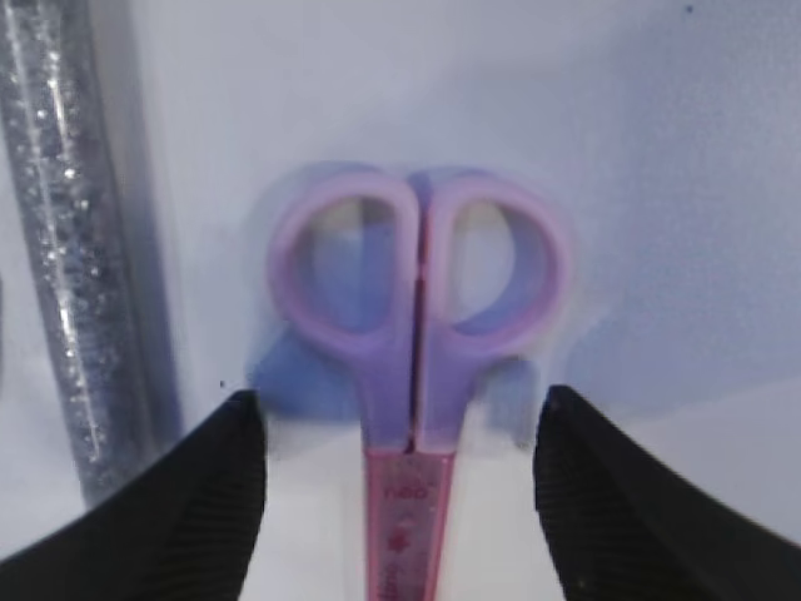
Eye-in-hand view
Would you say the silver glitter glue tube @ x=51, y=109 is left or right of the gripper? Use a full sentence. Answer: For alignment with the silver glitter glue tube @ x=51, y=109, the direction of travel is left.
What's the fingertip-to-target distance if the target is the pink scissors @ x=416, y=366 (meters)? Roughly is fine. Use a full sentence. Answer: The gap between the jaw tips and the pink scissors @ x=416, y=366 is about 0.01 m.
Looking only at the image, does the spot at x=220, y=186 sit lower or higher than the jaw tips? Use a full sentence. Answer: In the image, the spot at x=220, y=186 appears higher than the jaw tips.
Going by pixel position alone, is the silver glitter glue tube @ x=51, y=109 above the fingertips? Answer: Yes.
